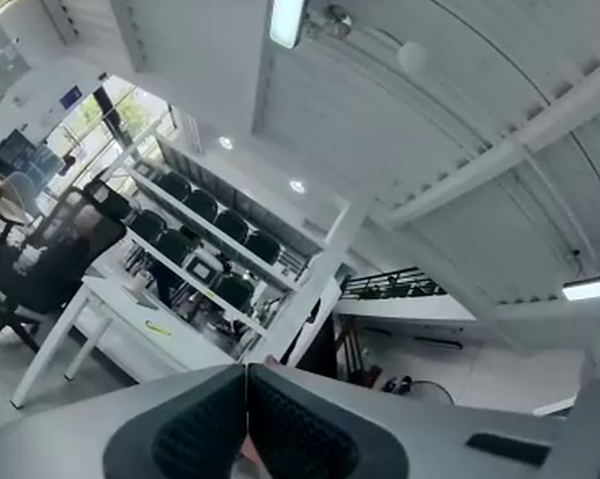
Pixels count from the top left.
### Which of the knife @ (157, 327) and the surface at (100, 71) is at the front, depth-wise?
the knife @ (157, 327)

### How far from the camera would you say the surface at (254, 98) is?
around 2.43 meters

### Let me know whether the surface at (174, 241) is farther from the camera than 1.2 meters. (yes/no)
yes

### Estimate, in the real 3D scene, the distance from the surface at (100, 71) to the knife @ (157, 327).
around 6.35 meters

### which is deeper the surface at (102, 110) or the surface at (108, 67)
the surface at (102, 110)

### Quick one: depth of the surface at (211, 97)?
around 3.00 meters

